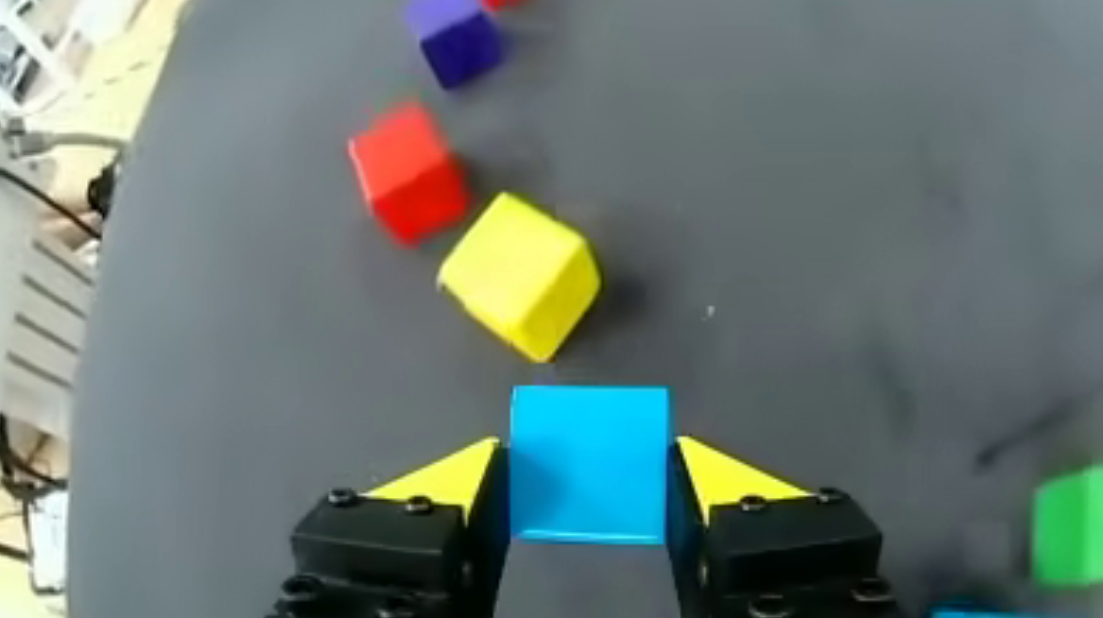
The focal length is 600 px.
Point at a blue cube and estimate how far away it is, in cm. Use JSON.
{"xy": [588, 454], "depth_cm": 10.4}
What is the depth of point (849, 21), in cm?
22.6
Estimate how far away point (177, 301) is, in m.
0.212
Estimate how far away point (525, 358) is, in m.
0.178
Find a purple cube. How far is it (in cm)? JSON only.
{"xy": [455, 32], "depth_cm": 22.0}
